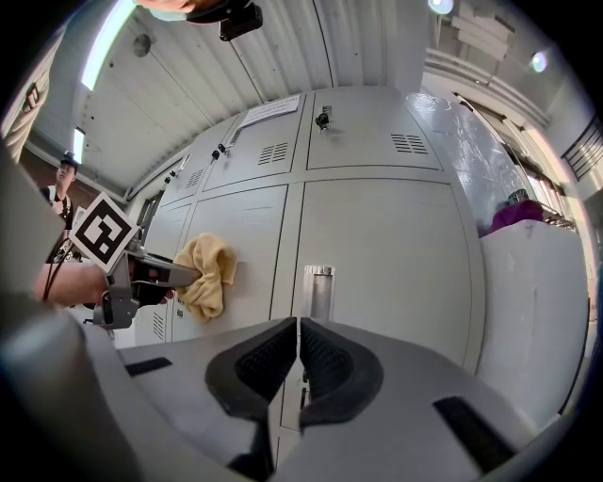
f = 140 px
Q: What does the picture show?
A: A wide-angle gripper view shows grey metal cabinets, with another gripper at the left holding a yellowish cloth against a door.
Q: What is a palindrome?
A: A palindrome is a word or phrase that reads the same forwards and backwards.
Q: distance the spot at (352, 138) and the cloth at (210, 275)
Roughly is fine. Don't use digits.
A: thirty-seven centimetres
Q: Range to the cloth at (210, 275)? Roughly is fine. Don't use digits.
A: twenty centimetres
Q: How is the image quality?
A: The view is fairly bright with strong fisheye distortion and dark corners.
Q: Estimate the camera's range to the spot at (285, 155). Roughly is fine. Don't use digits.
A: twenty-seven centimetres
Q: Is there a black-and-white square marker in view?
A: Yes, on the left.
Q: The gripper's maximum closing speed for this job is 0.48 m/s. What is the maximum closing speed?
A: 0.48 m/s
